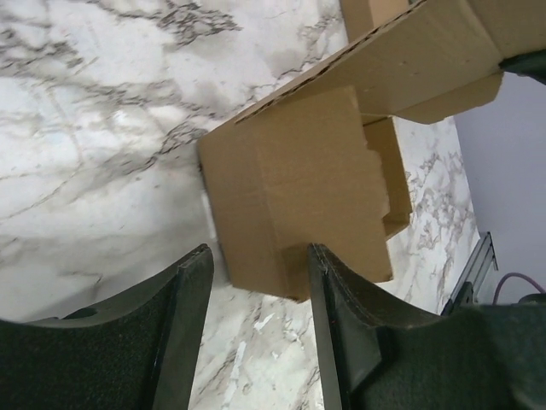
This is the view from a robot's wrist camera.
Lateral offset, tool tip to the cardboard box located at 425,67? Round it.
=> Right by 0.09 meters.
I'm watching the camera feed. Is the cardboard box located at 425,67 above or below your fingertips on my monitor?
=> Above.
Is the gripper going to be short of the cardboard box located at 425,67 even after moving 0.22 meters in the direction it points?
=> Nope.
